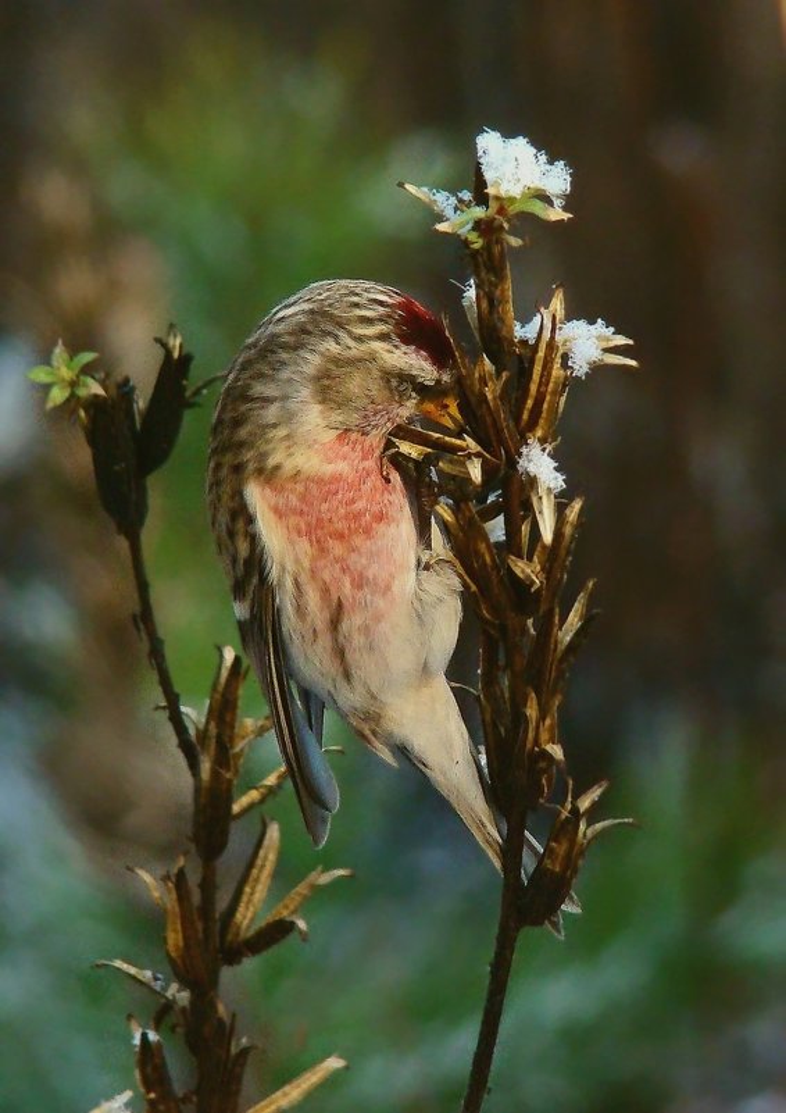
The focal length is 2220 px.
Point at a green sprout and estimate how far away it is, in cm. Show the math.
Location: (65, 377)
Edge pixels: (28, 377), (96, 380)
Apparent size = sqrt((96 - 28)^2 + (380 - 377)^2) = 68 px
Real size ≈ 1.2 cm
Distance = focal length * real size / apparent size = 2220 * 1.2 / 68 = 39.2 cm
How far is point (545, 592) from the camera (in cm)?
35.0
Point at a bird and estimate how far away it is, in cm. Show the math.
Location: (345, 542)
Edge pixels: (307, 288), (499, 867)
Apparent size = sqrt((499 - 307)^2 + (867 - 288)^2) = 610 px
Real size ≈ 12.5 cm
Distance = focal length * real size / apparent size = 2220 * 12.5 / 610 = 45.5 cm
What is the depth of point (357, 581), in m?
0.459
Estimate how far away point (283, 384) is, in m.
0.456
